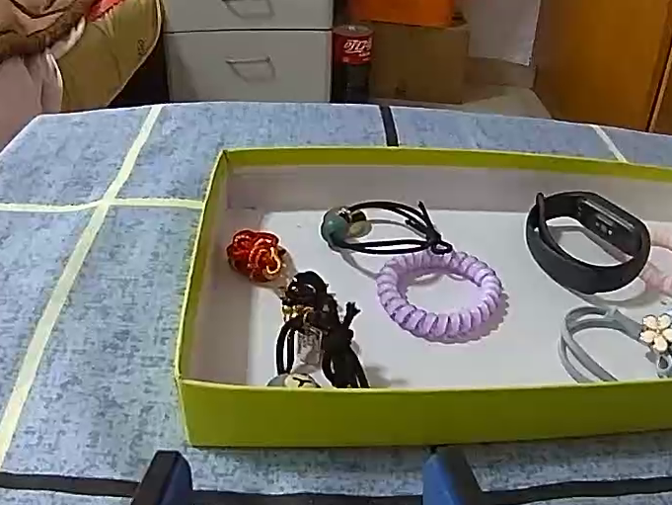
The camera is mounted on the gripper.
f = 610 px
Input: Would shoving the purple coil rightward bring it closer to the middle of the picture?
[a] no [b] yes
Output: a
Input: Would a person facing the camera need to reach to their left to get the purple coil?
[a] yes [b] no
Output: a
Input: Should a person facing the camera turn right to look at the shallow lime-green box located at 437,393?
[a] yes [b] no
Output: b
